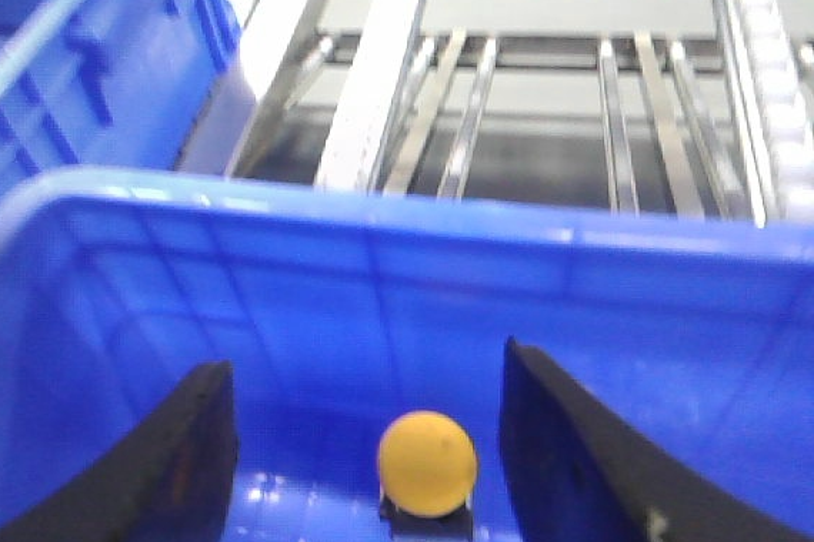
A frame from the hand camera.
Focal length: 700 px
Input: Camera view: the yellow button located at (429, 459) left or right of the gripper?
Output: right
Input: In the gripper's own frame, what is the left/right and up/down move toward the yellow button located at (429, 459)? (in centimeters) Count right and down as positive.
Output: [2.6, 10.7]
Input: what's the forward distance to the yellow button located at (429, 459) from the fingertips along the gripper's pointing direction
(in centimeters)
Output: 11.5
